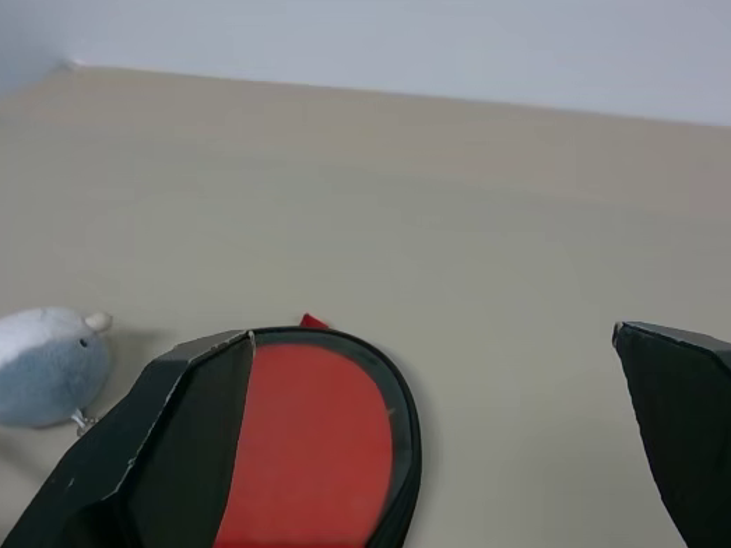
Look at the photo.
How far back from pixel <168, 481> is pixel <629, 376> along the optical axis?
Approx. 3.2 cm.

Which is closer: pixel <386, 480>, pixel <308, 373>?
Pixel <386, 480>.

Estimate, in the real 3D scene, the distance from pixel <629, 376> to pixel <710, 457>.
Approx. 2.4 cm.

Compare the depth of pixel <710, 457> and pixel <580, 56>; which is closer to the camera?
Pixel <710, 457>.

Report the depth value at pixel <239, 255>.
Approx. 44.6 cm.

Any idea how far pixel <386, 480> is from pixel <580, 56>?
Approx. 53.0 cm.

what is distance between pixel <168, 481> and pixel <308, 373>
Approx. 27.9 cm.

